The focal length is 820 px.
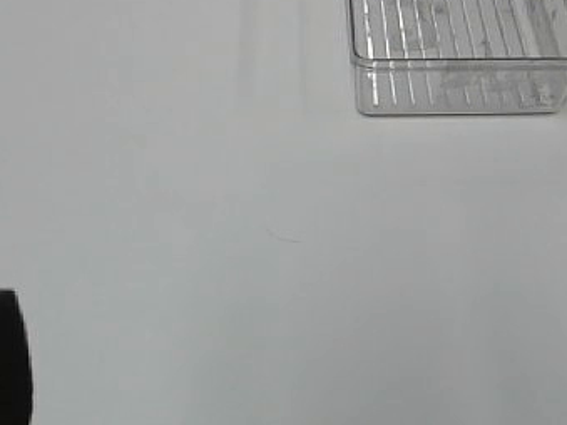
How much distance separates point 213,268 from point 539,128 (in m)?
0.201

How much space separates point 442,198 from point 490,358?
0.091 meters

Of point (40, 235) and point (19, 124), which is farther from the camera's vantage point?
point (19, 124)

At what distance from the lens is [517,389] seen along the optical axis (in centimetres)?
37.2

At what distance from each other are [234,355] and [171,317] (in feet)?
0.118

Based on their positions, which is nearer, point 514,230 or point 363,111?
point 514,230

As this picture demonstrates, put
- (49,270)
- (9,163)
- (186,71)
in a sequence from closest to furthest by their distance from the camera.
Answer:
(49,270)
(9,163)
(186,71)

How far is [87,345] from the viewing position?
1.276 feet

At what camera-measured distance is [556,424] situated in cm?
36.2

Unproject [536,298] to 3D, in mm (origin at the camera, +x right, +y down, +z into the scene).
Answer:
(122, 42, 397)

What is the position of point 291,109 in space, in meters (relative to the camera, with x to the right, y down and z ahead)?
(0.005, -0.059, 0.470)

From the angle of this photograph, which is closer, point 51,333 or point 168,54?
point 51,333

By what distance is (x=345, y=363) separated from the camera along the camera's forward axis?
380 millimetres

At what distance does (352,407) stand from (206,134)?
0.173 metres

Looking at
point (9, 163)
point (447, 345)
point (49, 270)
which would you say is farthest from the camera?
point (9, 163)

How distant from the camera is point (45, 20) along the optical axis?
513 mm

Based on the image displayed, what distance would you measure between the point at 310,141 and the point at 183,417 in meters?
0.163

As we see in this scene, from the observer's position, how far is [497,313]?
1.290 feet

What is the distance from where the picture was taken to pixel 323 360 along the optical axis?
15.01 inches

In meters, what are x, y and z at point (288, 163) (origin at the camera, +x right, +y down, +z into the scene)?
(0.003, -0.027, 0.448)

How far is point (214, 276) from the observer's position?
16.05 inches

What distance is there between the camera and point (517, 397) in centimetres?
36.9

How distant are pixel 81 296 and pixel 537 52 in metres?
0.300
